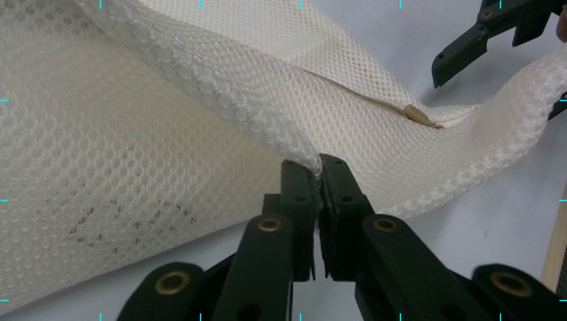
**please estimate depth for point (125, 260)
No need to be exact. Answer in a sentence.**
Point (125, 260) sits about 12 cm away.

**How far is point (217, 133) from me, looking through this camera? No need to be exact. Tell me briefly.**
13 cm, roughly.

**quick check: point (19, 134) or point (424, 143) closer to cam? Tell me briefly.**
Point (19, 134), by the look of it.

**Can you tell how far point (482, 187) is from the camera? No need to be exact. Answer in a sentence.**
It's about 21 cm away.

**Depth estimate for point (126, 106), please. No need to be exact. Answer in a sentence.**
Point (126, 106) sits about 11 cm away.

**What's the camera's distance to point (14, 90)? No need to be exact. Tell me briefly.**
Depth: 9 cm.

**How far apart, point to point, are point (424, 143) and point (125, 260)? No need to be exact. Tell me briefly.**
About 17 cm.

